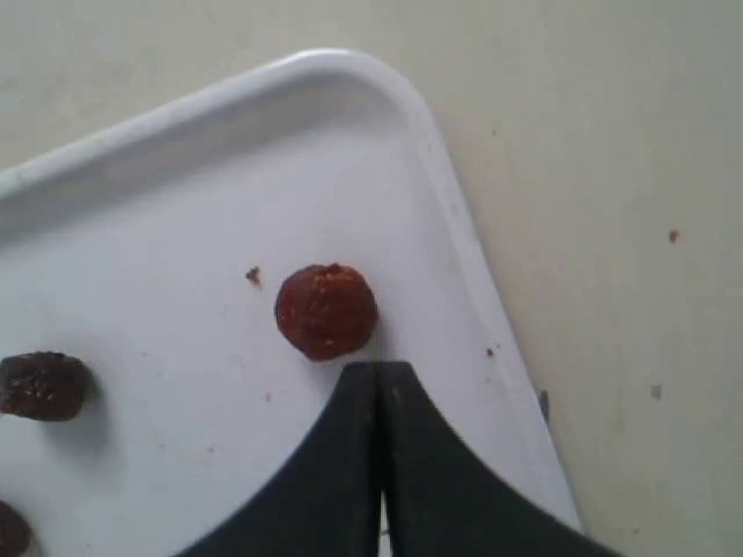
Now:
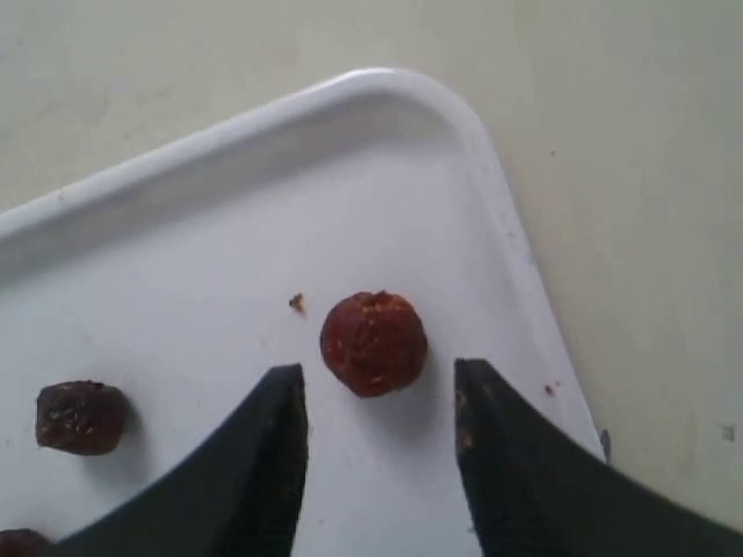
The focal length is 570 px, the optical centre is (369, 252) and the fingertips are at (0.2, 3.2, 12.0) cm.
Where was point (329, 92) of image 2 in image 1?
[280, 72]
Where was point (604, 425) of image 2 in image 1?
[543, 385]
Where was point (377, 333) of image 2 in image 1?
[328, 301]
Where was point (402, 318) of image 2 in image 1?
[352, 288]
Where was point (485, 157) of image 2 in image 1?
[430, 136]
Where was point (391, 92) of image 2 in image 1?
[339, 72]
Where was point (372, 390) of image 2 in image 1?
[324, 353]
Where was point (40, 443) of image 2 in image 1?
[3, 410]
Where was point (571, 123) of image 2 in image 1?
[512, 103]
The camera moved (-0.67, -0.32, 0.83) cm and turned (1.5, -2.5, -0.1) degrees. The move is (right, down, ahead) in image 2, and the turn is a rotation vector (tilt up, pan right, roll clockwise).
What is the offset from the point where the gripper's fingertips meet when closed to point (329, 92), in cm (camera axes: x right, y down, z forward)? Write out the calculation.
Match in image 1: (280, 72)
Lens distortion: small
With the camera's turn undone = (280, 72) rotated by (-1.5, 2.5, 0.1) degrees = (306, 89)
Parallax in x = 306 - 329 = -23 px
Pixels from centre = 306 - 369 = -63 px
Depth = (focal length * move right - pixels from centre * move ahead) / parallax = (570 * (-0.67) - (-63) * 0.83) / (-23) = (-381.9 - (-52.29)) / (-23) = -329.61 / (-23) = 14.3 cm
Right of the camera = (x - centre x) * depth / focal length = (329 - 369) * 14.3 / 570 = -1.0 cm
Down from the camera = (y - centre y) * depth / focal length = (92 - 252) * 14.3 / 570 = -4.0 cm
Offset = (right, down, depth) - fingertips = (-1.0, -4.0, 14.3) - (0.2, 3.2, 12.0) = (-1.2, -7.2, 2.3) cm
Between the fingers? no
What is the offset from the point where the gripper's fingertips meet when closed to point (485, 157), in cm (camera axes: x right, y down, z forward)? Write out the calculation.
Match in image 1: (430, 136)
Lens distortion: small
With the camera's turn undone = (430, 136) rotated by (-1.5, 2.5, 0.1) degrees = (455, 151)
Parallax in x = 455 - 485 = -30 px
Pixels from centre = 455 - 369 = 86 px
Depth = (focal length * move right - pixels from centre * move ahead) / parallax = (570 * (-0.67) - 86 * 0.83) / (-30) = (-381.9 - 71.38) / (-30) = -453.28 / (-30) = 15.1 cm
Right of the camera = (x - centre x) * depth / focal length = (485 - 369) * 15.1 / 570 = 3.1 cm
Down from the camera = (y - centre y) * depth / focal length = (157 - 252) * 15.1 / 570 = -2.5 cm
Offset = (right, down, depth) - fingertips = (3.1, -2.5, 15.1) - (0.2, 3.2, 12.0) = (2.9, -5.7, 3.1) cm
Between the fingers? no
